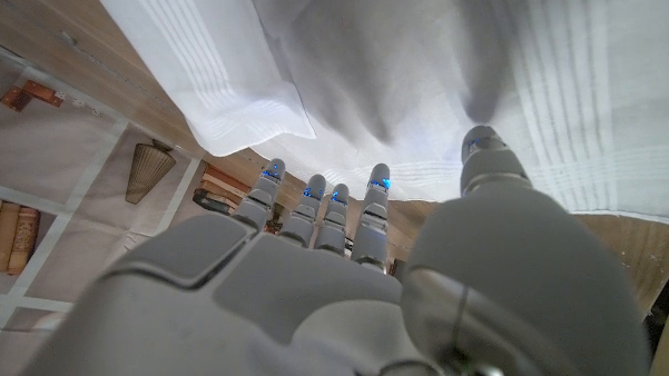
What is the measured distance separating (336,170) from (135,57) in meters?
0.241

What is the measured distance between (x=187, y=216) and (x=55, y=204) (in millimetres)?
215

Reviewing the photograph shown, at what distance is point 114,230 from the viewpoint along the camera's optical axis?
1.729ft

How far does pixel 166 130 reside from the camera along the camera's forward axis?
19.56 inches

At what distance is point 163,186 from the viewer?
578mm

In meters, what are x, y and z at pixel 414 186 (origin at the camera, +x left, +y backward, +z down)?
(-0.088, -0.269, -0.002)

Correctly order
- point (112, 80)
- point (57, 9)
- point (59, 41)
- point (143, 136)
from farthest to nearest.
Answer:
point (143, 136) → point (112, 80) → point (59, 41) → point (57, 9)

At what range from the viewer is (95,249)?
0.510m

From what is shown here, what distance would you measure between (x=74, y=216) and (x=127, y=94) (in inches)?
11.17

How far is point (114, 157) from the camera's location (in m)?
0.527

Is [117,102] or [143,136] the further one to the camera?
[143,136]

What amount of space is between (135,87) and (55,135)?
0.931 ft

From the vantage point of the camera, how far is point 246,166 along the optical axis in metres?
0.505

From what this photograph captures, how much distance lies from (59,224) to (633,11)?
74.8 centimetres

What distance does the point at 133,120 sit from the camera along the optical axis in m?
0.543

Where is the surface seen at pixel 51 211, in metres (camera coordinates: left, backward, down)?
(0.525, -0.476, 0.042)

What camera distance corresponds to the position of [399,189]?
0.294 meters

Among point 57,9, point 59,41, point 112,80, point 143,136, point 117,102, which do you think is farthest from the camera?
point 143,136

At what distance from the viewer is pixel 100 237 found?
516 millimetres

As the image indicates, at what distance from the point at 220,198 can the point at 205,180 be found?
0.055 meters

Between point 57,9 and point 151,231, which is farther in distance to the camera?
point 151,231

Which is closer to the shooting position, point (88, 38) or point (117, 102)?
point (88, 38)

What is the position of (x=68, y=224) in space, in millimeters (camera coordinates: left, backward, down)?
(509, -489, 65)
